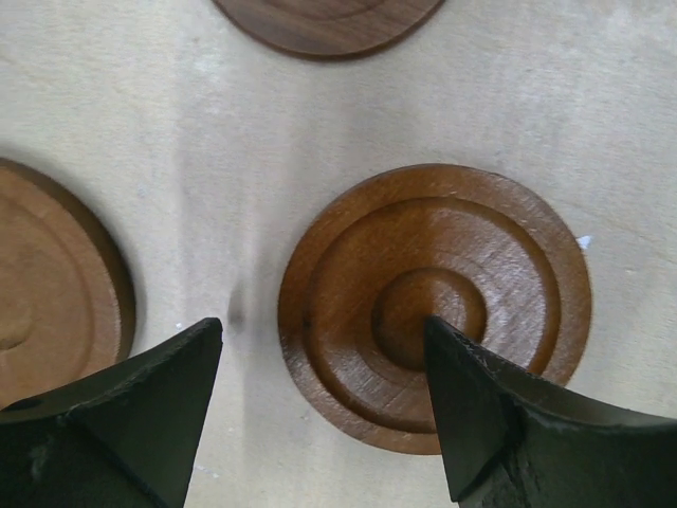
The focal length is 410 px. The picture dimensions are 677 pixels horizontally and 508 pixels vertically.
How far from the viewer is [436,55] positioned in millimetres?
129

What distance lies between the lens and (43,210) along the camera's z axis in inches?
5.43

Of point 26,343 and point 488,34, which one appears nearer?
point 488,34

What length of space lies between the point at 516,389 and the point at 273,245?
0.310 feet

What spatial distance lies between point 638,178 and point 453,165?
0.064 m

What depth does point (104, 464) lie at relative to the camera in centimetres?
7.3

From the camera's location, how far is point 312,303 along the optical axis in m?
0.145

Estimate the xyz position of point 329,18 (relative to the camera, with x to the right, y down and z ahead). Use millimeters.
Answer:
(-4, -72, 123)

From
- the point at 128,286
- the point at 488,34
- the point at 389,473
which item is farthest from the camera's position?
the point at 389,473

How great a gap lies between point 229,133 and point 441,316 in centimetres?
9.7

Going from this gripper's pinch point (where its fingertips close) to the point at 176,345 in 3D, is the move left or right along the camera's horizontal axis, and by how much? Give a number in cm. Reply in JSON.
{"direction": "left", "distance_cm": 3.7}

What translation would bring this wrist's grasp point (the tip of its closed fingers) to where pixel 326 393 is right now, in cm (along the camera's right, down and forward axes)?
(0.2, 2.6, 0.7)

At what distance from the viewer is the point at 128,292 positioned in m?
0.153

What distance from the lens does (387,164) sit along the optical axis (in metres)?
0.139

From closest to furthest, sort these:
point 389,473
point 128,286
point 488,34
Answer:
point 488,34 → point 128,286 → point 389,473

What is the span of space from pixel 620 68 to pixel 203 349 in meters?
0.157

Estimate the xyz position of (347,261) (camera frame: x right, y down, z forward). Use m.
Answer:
(0.001, 0.001, 0.140)

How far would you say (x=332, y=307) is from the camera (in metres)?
0.145

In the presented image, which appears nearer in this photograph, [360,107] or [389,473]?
[360,107]

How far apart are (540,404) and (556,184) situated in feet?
0.298

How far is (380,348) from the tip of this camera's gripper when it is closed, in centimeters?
2.3

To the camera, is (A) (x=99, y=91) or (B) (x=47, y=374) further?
(B) (x=47, y=374)

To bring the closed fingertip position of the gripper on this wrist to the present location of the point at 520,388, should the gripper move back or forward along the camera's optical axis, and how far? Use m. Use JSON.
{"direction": "back", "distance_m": 0.065}

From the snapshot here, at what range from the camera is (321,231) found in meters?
0.138

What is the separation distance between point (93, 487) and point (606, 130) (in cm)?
16.5

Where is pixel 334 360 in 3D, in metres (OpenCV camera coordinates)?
(-0.003, 0.038, 0.151)

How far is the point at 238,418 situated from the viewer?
16.9cm
